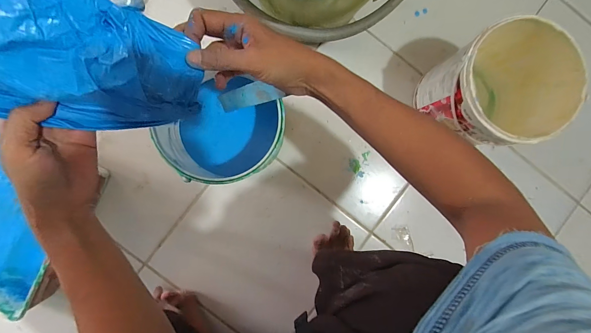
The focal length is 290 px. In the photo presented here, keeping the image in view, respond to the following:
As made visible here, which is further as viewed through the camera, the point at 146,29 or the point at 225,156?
the point at 225,156

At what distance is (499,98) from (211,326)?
0.73 metres

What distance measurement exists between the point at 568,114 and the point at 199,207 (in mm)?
647

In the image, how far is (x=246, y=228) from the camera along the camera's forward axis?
1.929ft

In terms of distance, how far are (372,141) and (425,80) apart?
353 millimetres

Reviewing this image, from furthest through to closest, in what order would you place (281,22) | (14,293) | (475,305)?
(14,293) > (281,22) > (475,305)

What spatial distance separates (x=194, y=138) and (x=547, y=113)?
1.940ft

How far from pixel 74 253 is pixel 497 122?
708 millimetres

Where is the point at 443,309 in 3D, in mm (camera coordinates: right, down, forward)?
(96, 93, 187)

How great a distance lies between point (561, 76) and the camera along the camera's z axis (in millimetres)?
439

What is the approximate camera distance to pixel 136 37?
0.764ft

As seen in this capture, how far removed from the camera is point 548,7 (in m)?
0.95

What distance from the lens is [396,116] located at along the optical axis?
270mm

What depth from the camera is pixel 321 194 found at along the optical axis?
0.58m

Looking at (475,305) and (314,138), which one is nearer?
(475,305)

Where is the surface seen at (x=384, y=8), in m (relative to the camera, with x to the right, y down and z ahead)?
(0.136, -0.242, 0.433)

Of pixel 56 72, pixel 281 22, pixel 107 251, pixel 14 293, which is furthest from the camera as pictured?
pixel 14 293

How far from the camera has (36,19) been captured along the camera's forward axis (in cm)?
21.4

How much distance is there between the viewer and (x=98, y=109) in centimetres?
28.7

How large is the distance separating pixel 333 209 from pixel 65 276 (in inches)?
16.61

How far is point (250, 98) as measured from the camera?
0.42 metres

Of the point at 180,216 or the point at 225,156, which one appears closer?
the point at 225,156

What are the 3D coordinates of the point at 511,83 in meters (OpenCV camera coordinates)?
(0.414, -0.159, 0.538)
